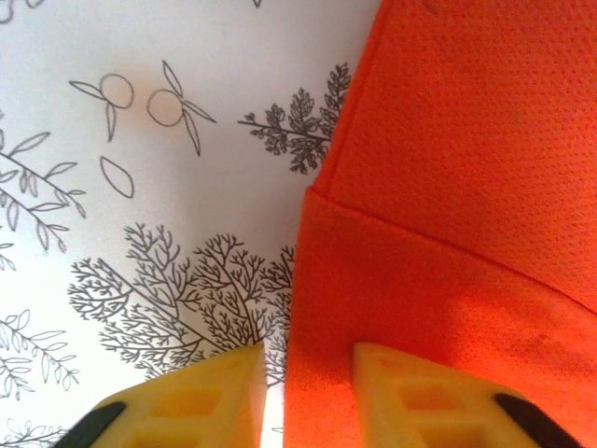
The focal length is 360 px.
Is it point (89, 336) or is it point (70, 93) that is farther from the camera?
point (89, 336)

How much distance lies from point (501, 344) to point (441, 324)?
0.018m

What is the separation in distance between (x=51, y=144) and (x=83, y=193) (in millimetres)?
11

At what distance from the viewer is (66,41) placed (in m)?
0.064

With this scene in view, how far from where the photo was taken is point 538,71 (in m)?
0.069

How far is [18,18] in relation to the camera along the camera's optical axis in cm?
6.2

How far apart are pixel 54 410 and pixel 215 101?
92 millimetres

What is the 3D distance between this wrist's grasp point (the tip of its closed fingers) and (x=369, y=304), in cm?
2.3

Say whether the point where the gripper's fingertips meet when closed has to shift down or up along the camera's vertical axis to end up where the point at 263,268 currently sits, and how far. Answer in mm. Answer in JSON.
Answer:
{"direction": "up", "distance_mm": 24}

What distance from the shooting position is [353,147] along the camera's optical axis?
72mm

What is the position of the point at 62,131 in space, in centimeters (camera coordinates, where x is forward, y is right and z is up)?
(6.9, -4.6, 1.8)

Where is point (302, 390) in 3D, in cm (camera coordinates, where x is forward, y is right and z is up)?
(9.4, 0.0, -4.3)

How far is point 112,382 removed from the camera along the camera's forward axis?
0.304 ft

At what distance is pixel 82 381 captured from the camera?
9.2 cm

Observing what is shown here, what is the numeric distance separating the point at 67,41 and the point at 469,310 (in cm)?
10.1

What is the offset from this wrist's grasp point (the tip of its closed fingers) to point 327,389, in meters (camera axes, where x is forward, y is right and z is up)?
(0.000, 0.005, -0.008)

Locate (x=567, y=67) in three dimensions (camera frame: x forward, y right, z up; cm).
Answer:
(6.9, 5.1, 3.0)

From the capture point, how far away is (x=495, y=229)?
0.263 feet

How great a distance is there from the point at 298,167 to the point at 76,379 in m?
0.078

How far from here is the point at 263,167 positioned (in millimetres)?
74

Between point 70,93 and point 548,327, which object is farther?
point 548,327

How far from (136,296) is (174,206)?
0.025 metres

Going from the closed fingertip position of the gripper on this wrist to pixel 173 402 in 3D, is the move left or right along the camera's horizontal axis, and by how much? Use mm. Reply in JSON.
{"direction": "left", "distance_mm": 27}

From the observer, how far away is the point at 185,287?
0.083 meters

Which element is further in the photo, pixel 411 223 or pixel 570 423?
pixel 570 423
